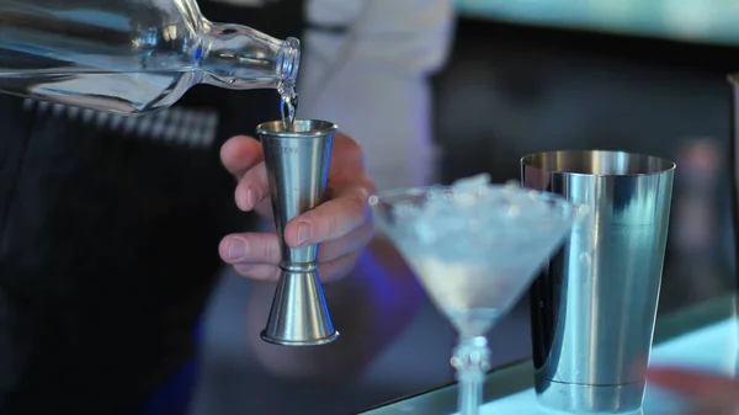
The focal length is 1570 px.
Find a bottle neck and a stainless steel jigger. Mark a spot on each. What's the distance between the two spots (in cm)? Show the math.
Bottle neck: at (248, 58), depth ≈ 80.0 cm
Stainless steel jigger: at (291, 201), depth ≈ 83.3 cm
Gap across the image ≈ 7.5 cm
Depth gap = 83.3 - 80.0 = 3.3 cm
Distance = sqrt(gap across the image^2 + depth gap^2) = sqrt(7.5^2 + 3.3^2) = 8.2 cm
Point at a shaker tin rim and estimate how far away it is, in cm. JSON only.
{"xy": [655, 173], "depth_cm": 83.6}
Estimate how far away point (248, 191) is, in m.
0.91
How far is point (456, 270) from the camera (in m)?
0.70
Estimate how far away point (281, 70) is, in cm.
80.4
